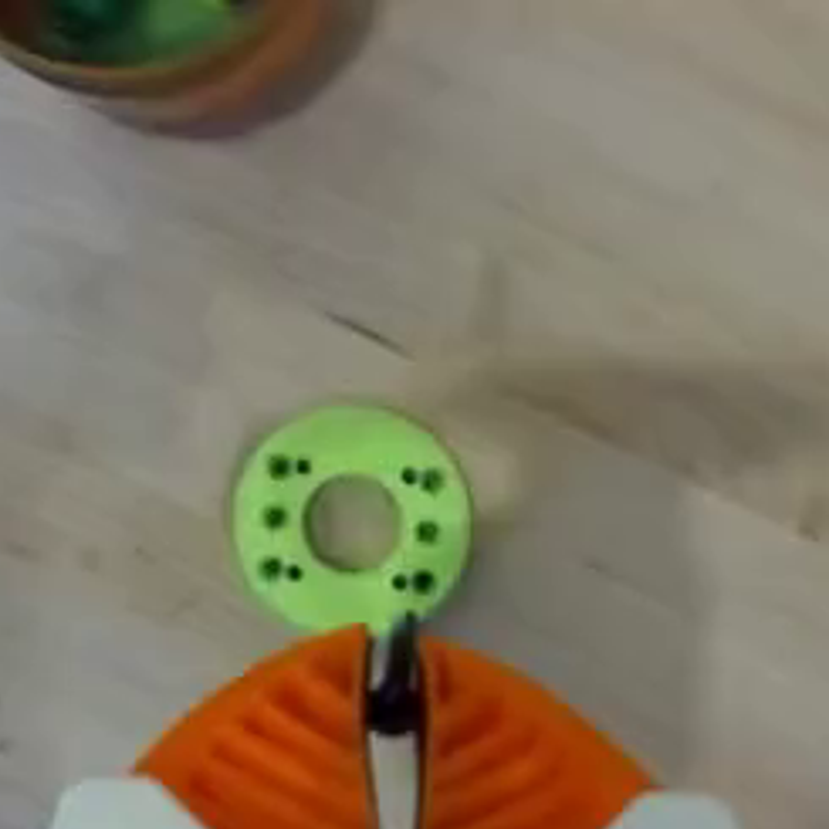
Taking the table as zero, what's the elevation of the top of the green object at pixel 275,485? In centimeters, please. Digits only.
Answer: 2.2
